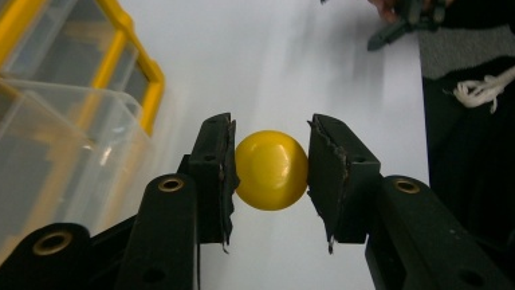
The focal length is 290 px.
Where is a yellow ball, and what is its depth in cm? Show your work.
Location: (270, 153)
Endpoints: (270, 130), (270, 210)
Size in pixels = 210 - 130 = 80 px
Physical size: about 2.4 cm
Distance from the camera = focal length * physical size / size in pixels = 290 * 2.4 / 80 = 8.7 cm
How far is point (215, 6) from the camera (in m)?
0.479
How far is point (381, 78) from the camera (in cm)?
38.8
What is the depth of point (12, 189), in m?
0.189
